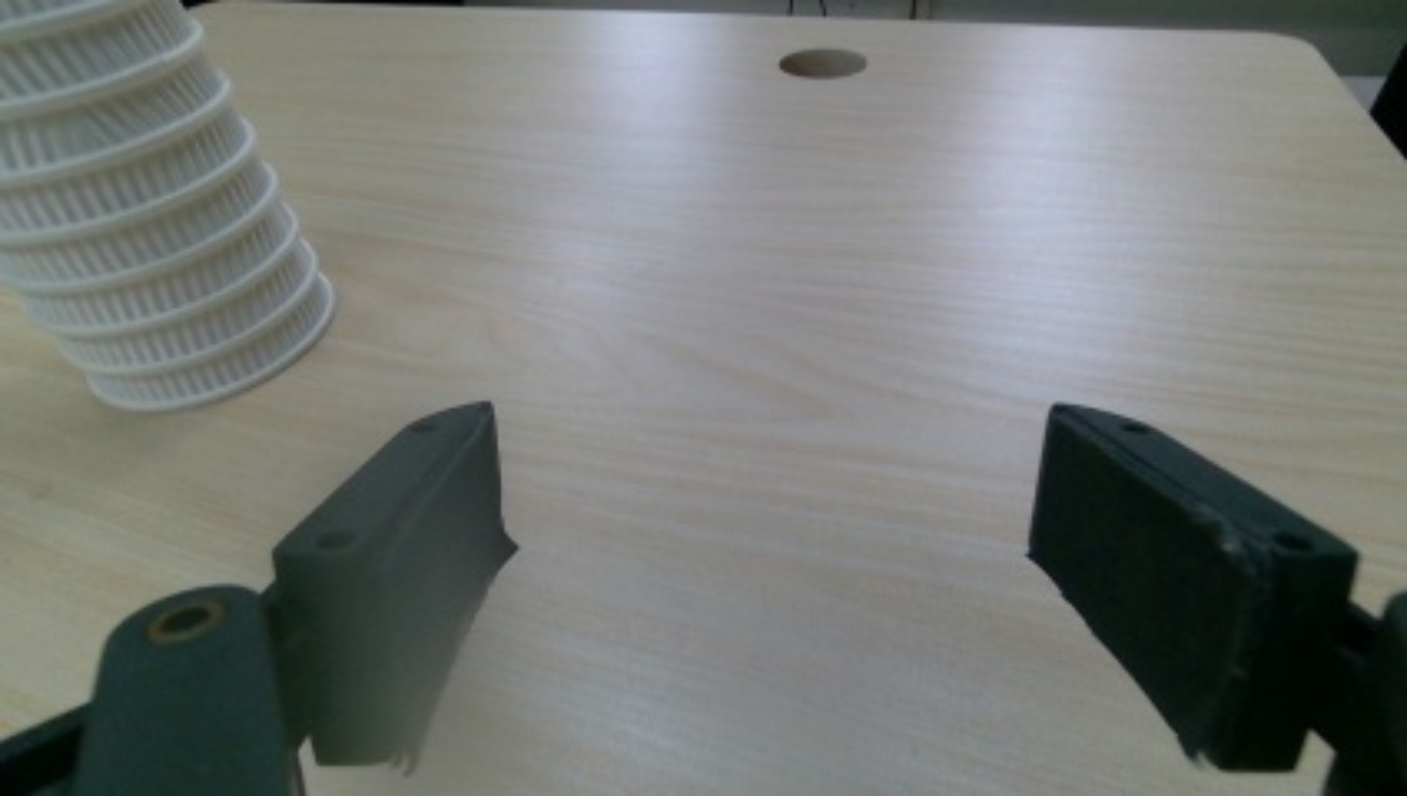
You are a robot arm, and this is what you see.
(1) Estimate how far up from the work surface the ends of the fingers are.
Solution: 2.4 inches
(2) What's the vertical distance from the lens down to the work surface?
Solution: 5.7 inches
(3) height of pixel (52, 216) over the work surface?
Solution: 2.6 inches
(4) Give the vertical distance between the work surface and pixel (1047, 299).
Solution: 0.0 inches
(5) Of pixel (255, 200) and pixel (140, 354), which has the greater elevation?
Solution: pixel (255, 200)
